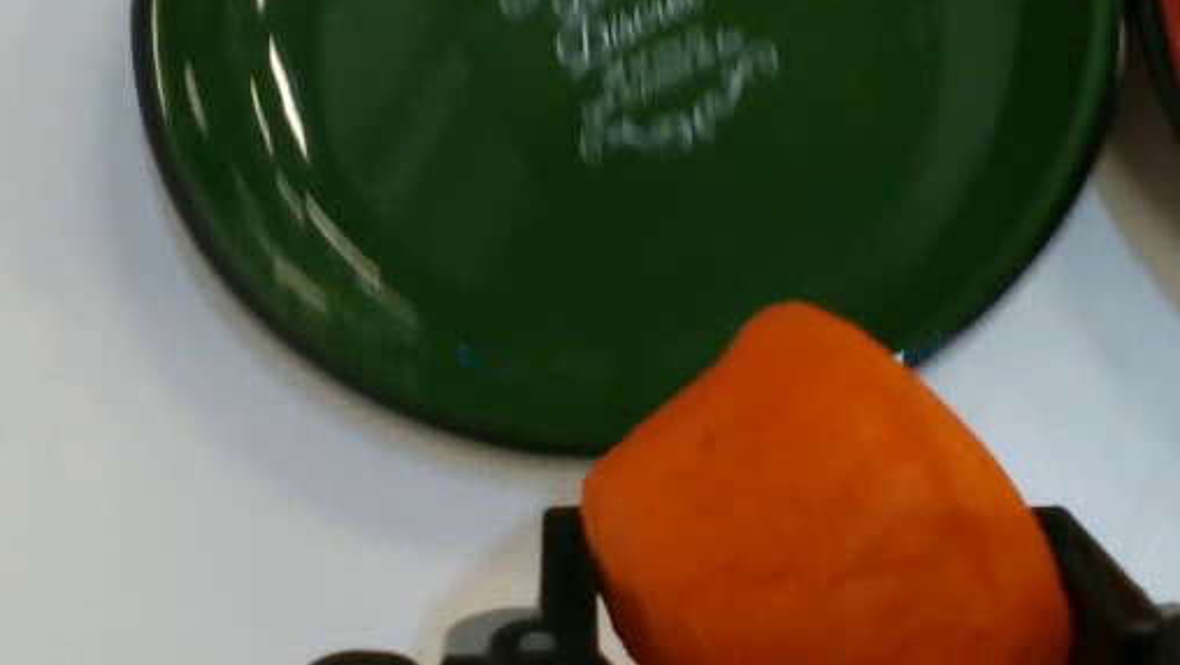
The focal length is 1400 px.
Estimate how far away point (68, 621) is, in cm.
32.8
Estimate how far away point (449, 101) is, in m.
0.34
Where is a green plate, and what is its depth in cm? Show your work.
Pixel: (342, 217)
Edges: (145, 115), (1111, 115)
Size in the image = 1111 - 145 = 966 px
Real size ≈ 21.5 cm
Depth = focal length · real size / size in the image = 1400 · 21.5 / 966 = 31.2 cm
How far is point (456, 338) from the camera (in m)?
0.32
